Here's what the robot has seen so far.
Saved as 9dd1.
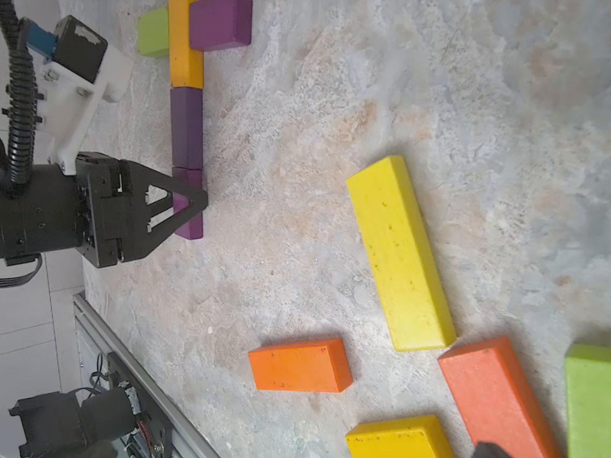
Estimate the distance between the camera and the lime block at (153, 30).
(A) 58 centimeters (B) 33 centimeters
B
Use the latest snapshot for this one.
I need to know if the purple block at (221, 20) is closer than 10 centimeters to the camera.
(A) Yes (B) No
B
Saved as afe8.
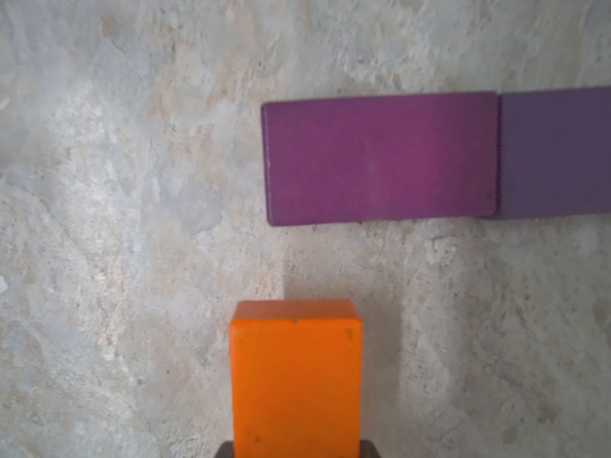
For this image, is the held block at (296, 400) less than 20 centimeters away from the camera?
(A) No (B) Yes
B
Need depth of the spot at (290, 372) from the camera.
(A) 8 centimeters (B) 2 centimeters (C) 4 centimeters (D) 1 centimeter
A
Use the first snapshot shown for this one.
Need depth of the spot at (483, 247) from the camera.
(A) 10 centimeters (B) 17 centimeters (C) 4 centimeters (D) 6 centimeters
B
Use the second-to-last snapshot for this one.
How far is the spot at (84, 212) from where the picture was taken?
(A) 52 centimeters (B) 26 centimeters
B
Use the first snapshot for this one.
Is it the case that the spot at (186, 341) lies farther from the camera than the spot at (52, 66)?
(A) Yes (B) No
A
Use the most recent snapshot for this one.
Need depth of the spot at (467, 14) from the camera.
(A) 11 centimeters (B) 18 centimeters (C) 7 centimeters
A
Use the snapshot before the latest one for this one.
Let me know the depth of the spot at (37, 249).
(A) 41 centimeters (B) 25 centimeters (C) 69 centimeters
B
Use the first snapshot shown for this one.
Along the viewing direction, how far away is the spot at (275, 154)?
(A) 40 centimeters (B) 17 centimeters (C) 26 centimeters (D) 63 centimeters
C
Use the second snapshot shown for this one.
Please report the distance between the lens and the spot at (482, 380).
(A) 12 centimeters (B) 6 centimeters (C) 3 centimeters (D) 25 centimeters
A
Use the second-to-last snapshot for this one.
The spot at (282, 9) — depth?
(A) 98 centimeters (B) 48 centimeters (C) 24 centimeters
C
